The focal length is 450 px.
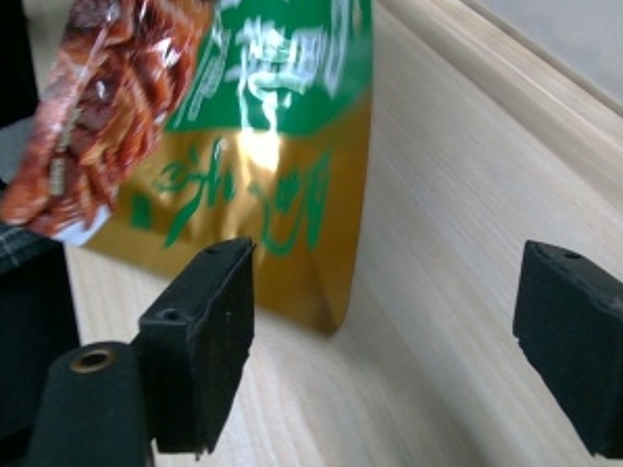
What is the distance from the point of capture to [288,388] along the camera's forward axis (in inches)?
5.82

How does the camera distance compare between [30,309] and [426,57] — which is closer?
[426,57]

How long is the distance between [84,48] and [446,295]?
6.79 inches

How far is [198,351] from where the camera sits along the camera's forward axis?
70mm

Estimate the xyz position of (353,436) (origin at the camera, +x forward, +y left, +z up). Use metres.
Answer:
(0.135, -0.013, -0.061)

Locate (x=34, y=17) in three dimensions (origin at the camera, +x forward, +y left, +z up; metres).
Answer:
(0.338, 0.199, 0.155)

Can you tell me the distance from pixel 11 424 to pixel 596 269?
243 millimetres

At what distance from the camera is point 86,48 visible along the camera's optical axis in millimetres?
189

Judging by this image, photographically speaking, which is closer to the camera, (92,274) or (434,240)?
(434,240)

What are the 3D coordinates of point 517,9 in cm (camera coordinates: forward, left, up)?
(17.9, -8.4, 9.1)

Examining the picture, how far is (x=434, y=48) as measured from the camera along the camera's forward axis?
20.9 centimetres

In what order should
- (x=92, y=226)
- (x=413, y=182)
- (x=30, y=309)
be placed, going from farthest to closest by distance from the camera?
(x=30, y=309) → (x=92, y=226) → (x=413, y=182)

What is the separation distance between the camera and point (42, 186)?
197 mm

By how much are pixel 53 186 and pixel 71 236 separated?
0.073ft

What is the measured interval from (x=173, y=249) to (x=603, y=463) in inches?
6.03

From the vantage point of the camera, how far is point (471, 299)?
5.70 inches

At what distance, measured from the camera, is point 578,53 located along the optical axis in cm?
16.2

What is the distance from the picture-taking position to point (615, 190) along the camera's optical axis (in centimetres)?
14.9

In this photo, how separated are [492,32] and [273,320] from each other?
16.3 cm

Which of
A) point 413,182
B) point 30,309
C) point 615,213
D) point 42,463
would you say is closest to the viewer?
point 42,463

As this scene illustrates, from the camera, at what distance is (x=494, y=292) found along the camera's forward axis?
14.4 cm

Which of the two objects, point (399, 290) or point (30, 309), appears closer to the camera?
point (399, 290)

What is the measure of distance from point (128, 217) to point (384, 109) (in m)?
0.12
